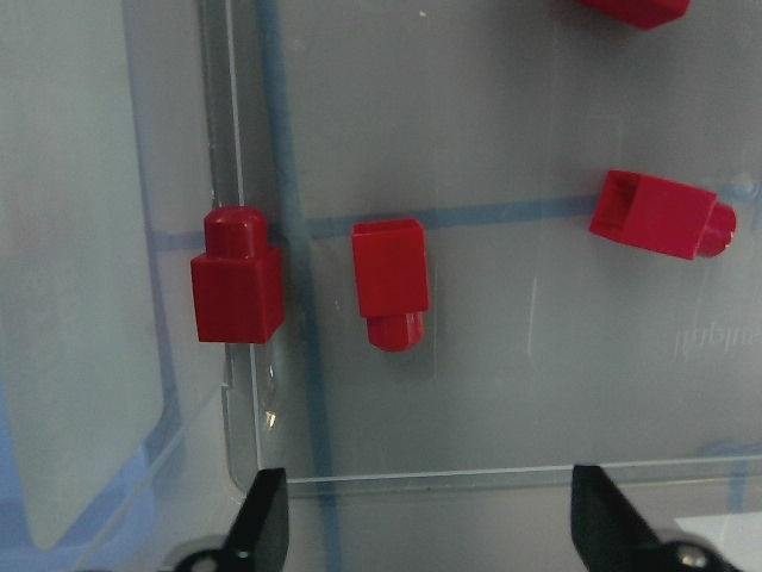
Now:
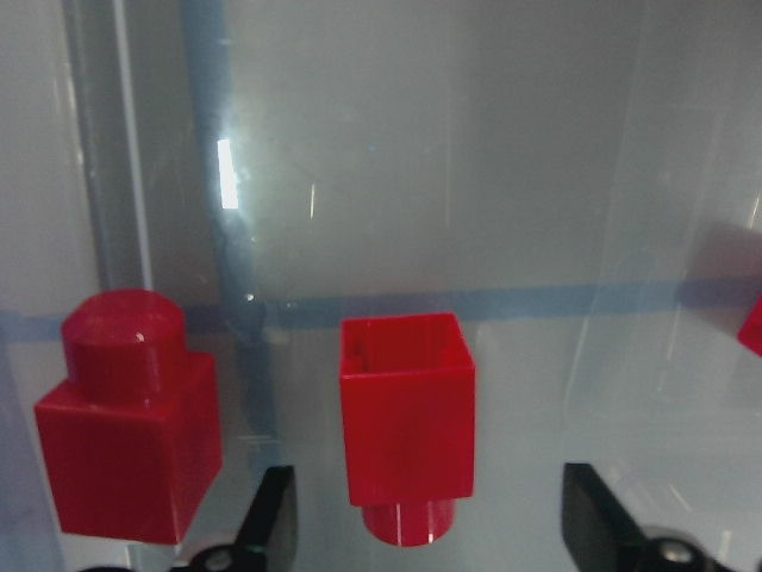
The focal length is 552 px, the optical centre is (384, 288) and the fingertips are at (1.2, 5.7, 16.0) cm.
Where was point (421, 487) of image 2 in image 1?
[399, 299]
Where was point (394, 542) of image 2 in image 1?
[388, 349]
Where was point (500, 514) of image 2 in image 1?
[460, 360]
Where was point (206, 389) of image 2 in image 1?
[275, 265]
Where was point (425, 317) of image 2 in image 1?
[399, 221]
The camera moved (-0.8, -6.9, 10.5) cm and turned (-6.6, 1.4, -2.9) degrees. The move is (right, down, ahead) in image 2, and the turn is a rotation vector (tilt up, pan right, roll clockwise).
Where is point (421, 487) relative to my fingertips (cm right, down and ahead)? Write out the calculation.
In image 1: (399, 299)
Lens distortion: small
Without the rotation = (399, 299) rotated by (6.6, -1.4, 2.9) degrees = (387, 236)
Parallax in y = 236 − 487 = -251 px
Pixels from centre = 236 − 288 = -52 px
Depth = (focal length × move down − pixels from centre × move ahead) ÷ parallax = (552 × (-6.9) − (-52) × 10.5) ÷ (-251) = (-3808.8 − (-546)) ÷ (-251) = -3262.8 ÷ (-251) = 13.0 cm
Right of the camera = (x − centre x) × depth ÷ focal length = (421 − 384) × 13.0 ÷ 552 = 0.9 cm
Down from the camera = (y − centre y) × depth ÷ focal length = (487 − 288) × 13.0 ÷ 552 = 4.7 cm
Offset = (right, down, depth) − fingertips = (0.9, 4.7, 13.0) − (1.2, 5.7, 16.0) = (-0.3, -1.0, -3.0) cm
Would closing now pinch that exact spot? maybe
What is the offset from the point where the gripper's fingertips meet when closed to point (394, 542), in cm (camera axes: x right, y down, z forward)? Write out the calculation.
In image 1: (388, 349)
Lens distortion: small
Without the rotation = (388, 349) rotated by (6.6, -1.4, 2.9) degrees = (373, 285)
Parallax in y = 285 − 542 = -257 px
Pixels from centre = 285 − 288 = -3 px
Depth = (focal length × move down − pixels from centre × move ahead) ÷ parallax = (552 × (-6.9) − (-3) × 10.5) ÷ (-257) = (-3808.8 − (-31.5)) ÷ (-257) = -3777.3 ÷ (-257) = 14.7 cm
Right of the camera = (x − centre x) × depth ÷ focal length = (394 − 384) × 14.7 ÷ 552 = 0.3 cm
Down from the camera = (y − centre y) × depth ÷ focal length = (542 − 288) × 14.7 ÷ 552 = 6.8 cm
Offset = (right, down, depth) − fingertips = (0.3, 6.8, 14.7) − (1.2, 5.7, 16.0) = (-0.9, 1.1, -1.3) cm
Would closing now pinch that exact spot? yes
